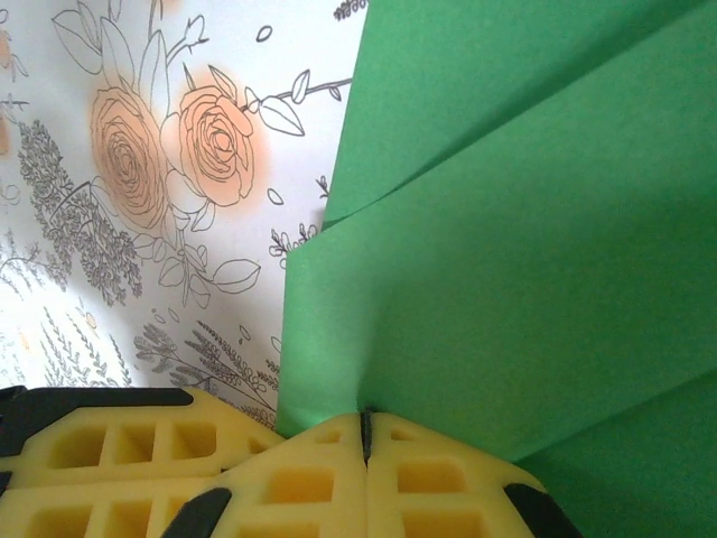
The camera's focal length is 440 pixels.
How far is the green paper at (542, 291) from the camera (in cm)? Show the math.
Real span ≈ 4.2 cm
Endpoints: (459, 153), (615, 413)
Span in the image = √((615 − 459)² + (413 − 153)²) = 303 px
Distance = focal length × real span ÷ span in the image = 440 × 4.2 ÷ 303 = 6.1 cm
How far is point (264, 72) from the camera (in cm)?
8.1
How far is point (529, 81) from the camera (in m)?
0.05
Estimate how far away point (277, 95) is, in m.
0.08
